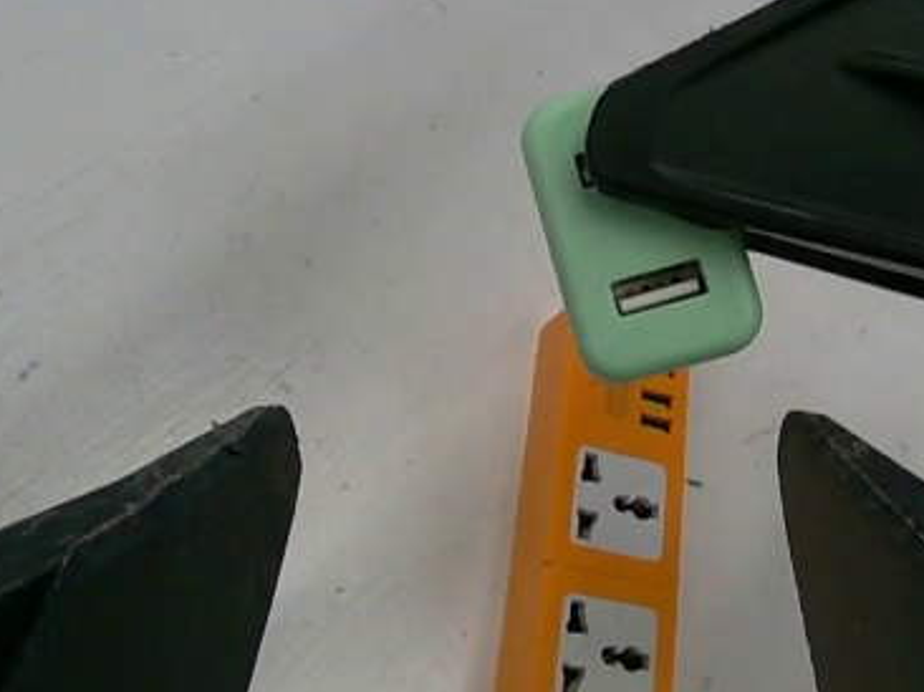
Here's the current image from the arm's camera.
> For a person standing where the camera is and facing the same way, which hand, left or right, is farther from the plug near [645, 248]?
Left.
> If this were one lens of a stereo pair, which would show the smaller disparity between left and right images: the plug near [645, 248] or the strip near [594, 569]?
The strip.
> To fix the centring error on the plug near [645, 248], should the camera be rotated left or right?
Right.
